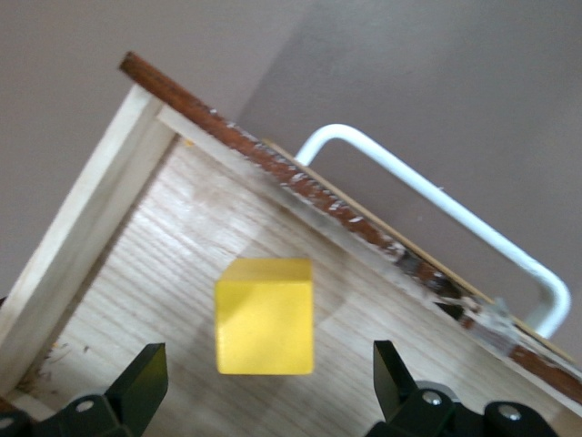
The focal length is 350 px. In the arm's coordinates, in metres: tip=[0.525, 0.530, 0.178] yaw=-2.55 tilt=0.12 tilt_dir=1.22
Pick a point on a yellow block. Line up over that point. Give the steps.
Yellow block: at (264, 296)
Going straight down, the gripper lands at: (272, 340)
Offset right in the picture: about -0.004 m
Offset up in the picture: about 0.023 m
Picture right, in the arm's axes = (cos(yaw), sin(yaw)) = (cos(-2.55), sin(-2.55)) = (-0.830, -0.558)
Picture up, in the arm's axes = (-sin(yaw), cos(yaw)) = (0.558, -0.830)
Move = offset right * picture right + offset up * picture up = -0.004 * (-0.830, -0.558) + 0.023 * (0.558, -0.830) = (0.016, -0.017) m
Goal = tip + move = (0.525, 0.530) + (0.016, -0.017) = (0.541, 0.513) m
Length of the move = sqrt(0.016^2 + (-0.017)^2) = 0.023 m
Lined up before moving (within 0.02 m)? 0.023 >= 0.02, so no
